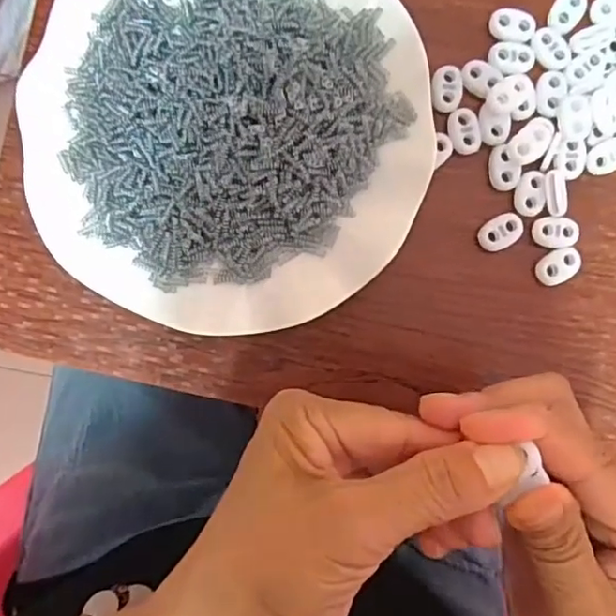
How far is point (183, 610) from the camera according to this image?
0.568ft

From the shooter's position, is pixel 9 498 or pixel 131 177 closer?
pixel 131 177

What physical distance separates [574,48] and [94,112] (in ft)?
0.773

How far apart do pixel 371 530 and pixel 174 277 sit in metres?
0.155

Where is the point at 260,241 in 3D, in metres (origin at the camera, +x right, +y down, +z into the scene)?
(-0.023, -0.032, 0.279)

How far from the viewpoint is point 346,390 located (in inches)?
11.76

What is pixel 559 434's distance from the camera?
19.2 centimetres

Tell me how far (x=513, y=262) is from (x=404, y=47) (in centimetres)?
11.8

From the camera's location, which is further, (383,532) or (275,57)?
(275,57)

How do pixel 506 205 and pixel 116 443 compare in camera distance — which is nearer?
pixel 506 205

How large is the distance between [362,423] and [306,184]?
0.408 ft

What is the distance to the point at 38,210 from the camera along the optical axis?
0.265 metres

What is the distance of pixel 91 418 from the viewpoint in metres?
0.421

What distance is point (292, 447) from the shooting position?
196 millimetres

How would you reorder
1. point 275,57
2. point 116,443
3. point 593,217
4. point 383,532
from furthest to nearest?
point 116,443 > point 593,217 > point 275,57 > point 383,532

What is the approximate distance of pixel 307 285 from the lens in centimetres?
27.8

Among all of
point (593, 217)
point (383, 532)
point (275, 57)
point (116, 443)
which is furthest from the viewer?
point (116, 443)

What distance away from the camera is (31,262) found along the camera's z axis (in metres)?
0.296

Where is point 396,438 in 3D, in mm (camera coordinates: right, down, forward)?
(29, 44, 200)

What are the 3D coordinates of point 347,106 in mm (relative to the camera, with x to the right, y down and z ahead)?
(18, -94, 274)

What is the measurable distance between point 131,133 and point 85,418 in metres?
0.232

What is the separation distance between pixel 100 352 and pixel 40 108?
118 millimetres

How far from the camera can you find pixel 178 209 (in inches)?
10.80
